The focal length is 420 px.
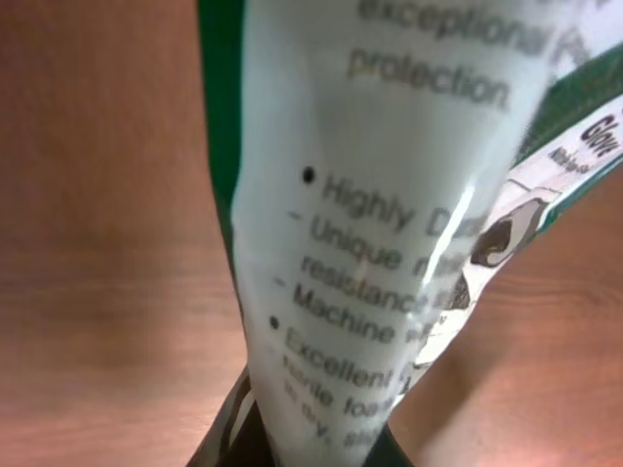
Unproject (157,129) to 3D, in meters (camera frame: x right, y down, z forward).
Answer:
(-0.083, -0.057, 0.227)

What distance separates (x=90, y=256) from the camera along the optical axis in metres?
0.219

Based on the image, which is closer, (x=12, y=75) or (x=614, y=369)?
(x=12, y=75)

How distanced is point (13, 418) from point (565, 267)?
47.8 centimetres

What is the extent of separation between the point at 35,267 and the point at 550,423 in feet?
1.710

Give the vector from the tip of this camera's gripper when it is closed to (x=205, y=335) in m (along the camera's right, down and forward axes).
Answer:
(-0.062, 0.028, 0.161)

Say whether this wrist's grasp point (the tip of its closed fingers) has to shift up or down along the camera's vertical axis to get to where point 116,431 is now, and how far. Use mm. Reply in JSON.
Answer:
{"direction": "down", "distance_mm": 79}

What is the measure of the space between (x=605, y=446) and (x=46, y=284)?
664 millimetres

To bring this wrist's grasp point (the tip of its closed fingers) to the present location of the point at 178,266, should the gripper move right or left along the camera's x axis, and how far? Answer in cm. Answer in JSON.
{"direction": "left", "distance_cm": 7.4}

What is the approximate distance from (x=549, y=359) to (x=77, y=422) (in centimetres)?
44.4

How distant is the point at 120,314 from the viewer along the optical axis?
0.754ft

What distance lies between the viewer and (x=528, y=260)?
40.6 cm

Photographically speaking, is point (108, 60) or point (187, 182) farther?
point (187, 182)

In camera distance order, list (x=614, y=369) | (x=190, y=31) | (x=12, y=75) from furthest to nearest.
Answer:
(x=614, y=369) > (x=190, y=31) > (x=12, y=75)

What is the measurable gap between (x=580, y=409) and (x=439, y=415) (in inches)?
9.62

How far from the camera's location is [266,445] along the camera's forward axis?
63 mm

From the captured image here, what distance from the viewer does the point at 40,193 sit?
20.4 centimetres

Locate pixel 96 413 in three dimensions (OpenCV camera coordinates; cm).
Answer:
(-11.9, 10.0, 23.0)

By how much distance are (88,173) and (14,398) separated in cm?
12.1

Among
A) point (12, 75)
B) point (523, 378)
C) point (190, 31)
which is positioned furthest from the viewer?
point (523, 378)

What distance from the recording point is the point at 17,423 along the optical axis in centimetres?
21.1

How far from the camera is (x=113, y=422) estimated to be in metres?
0.236

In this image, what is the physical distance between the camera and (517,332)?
1.356ft

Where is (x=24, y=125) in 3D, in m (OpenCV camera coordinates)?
(-0.137, -0.052, 0.197)

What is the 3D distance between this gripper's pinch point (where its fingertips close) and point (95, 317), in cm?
17.2

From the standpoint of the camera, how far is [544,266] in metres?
0.421
